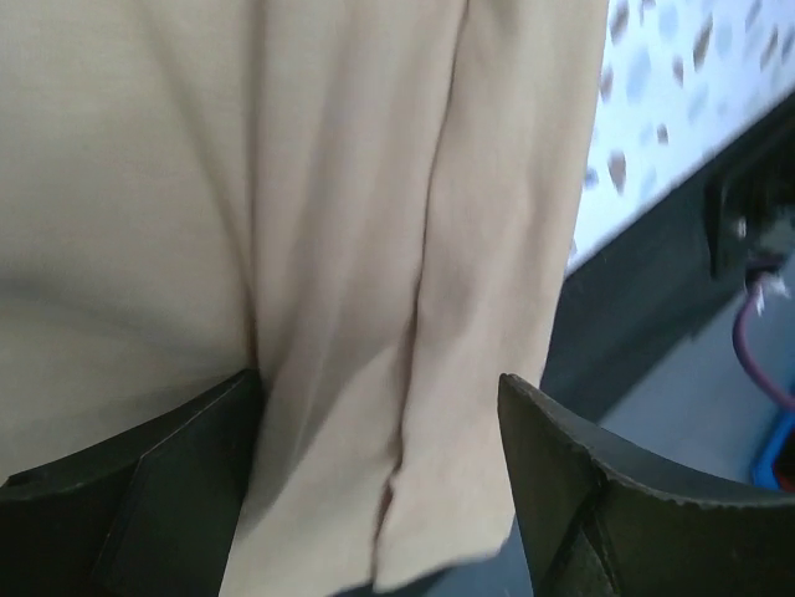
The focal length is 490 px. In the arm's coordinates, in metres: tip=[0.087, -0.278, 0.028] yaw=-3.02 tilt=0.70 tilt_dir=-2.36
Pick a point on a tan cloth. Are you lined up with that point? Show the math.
Tan cloth: pixel (336, 183)
Going straight down, the gripper lands at: (344, 351)
Offset right in the picture ≈ 0.002 m
Offset up in the picture ≈ 0.056 m
Picture right, in the arm's axes = (cos(yaw), sin(yaw)) = (cos(-3.02), sin(-3.02)) = (-0.993, -0.121)
Picture up, in the arm's axes = (-sin(yaw), cos(yaw)) = (0.121, -0.993)
Move = offset right · picture right + offset up · picture up = 0.002 · (-0.993, -0.121) + 0.056 · (0.121, -0.993) = (0.005, -0.056) m
Target = tip + move = (0.087, -0.278) + (0.005, -0.056) = (0.092, -0.334) m
Distance to move = √(0.005² + (-0.056)²) = 0.056 m
Lined up (within 0.02 m)? 0.056 ≥ 0.02, so no
